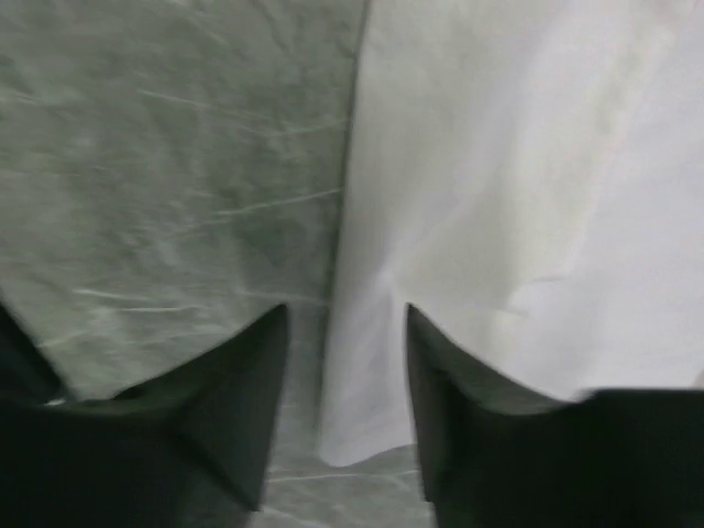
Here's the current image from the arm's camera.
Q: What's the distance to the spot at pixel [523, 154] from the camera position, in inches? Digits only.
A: 5.7
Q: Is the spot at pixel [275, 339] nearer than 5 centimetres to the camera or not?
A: No.
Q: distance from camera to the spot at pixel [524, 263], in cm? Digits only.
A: 17.7
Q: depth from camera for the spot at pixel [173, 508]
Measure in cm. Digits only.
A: 6.6
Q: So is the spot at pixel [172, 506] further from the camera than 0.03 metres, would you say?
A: Yes.
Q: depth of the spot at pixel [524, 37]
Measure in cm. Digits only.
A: 12.3
